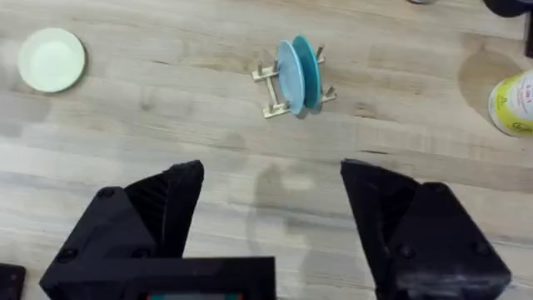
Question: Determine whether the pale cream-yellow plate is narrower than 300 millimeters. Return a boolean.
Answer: true

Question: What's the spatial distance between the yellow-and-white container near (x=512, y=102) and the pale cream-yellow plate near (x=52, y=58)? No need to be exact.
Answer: about 771 millimeters

